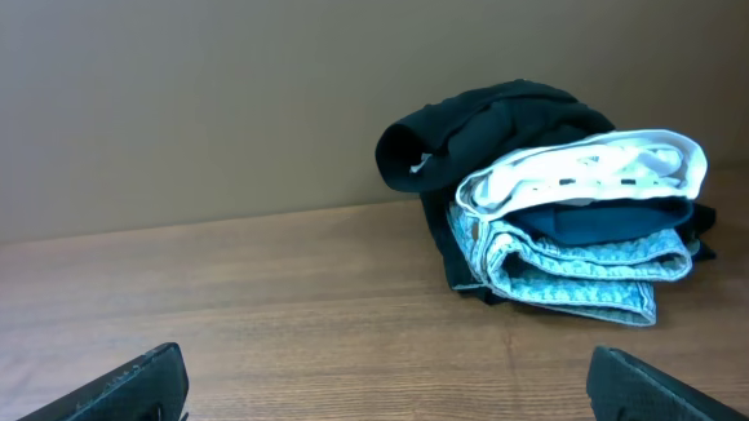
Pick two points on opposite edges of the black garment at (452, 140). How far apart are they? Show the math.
Real size ≈ 22.1 cm
Edges: (379, 167), (574, 98)
Size in the image = √((574 - 379)² + (167 - 98)²) = 207 px
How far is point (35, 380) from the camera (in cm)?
38.3
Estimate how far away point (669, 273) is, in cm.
33.8
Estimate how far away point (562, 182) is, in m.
0.346
